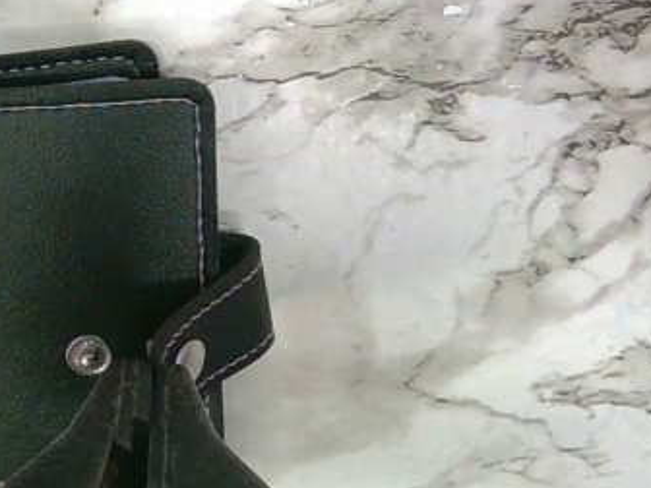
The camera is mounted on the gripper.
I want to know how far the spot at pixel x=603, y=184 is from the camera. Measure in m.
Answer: That's 0.190 meters.
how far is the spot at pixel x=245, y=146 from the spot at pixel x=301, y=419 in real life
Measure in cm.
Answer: I get 6.9 centimeters.
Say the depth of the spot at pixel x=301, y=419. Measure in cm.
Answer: Depth: 19.9 centimeters.
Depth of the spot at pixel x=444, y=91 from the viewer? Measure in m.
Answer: That's 0.173 meters.
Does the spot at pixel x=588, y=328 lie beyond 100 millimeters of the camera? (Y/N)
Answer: Y
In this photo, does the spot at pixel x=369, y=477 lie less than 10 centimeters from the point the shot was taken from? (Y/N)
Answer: N
